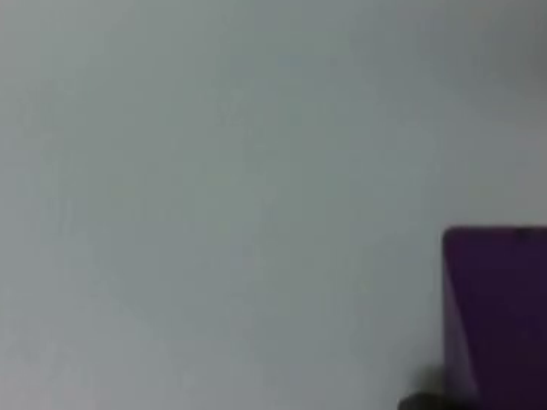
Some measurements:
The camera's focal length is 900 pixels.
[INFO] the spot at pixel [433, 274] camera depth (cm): 13.5
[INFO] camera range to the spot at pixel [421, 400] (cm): 11.7
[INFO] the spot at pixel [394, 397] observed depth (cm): 13.5
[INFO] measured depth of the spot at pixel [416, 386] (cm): 13.5
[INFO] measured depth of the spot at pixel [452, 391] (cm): 12.6
